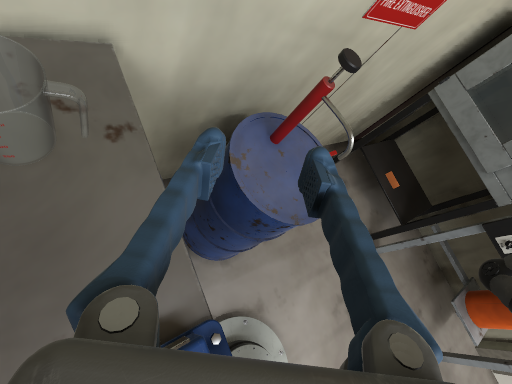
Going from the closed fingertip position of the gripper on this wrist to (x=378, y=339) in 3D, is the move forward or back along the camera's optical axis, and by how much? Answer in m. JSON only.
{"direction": "back", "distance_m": 0.103}

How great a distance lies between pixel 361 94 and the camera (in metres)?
1.44

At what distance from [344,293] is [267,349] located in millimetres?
1395

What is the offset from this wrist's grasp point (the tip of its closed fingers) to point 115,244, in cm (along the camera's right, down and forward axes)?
(-23.3, 10.6, 24.8)

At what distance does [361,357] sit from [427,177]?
249.5 cm

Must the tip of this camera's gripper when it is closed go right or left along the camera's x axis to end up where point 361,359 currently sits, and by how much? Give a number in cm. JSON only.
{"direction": "right", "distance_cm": 2.5}

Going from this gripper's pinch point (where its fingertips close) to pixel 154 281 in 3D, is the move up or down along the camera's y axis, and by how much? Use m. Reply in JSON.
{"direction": "down", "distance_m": 0.052}

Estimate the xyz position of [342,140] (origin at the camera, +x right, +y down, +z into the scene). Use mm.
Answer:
(739, -440, 2235)

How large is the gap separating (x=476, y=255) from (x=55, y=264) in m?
2.59

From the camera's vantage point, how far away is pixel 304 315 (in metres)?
1.50

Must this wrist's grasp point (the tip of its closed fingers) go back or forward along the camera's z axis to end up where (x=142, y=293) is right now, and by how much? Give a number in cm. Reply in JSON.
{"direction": "back", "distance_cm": 10.4}

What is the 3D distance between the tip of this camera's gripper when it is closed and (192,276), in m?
0.35

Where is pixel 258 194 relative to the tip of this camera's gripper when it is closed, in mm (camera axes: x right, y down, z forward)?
(2, 29, 609)

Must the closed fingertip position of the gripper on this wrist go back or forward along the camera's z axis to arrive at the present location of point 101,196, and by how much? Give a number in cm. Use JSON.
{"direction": "forward", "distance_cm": 26.5}

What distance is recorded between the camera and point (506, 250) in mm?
1286

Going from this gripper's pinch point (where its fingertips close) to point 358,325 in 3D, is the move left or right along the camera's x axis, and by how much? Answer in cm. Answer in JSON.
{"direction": "right", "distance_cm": 3.2}

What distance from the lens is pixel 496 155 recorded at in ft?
4.17

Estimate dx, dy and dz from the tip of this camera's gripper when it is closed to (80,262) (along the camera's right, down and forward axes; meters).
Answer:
(-0.270, 0.127, 0.219)

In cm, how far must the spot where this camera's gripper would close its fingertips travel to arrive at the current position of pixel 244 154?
64.9

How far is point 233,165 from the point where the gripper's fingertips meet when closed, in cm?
60.8
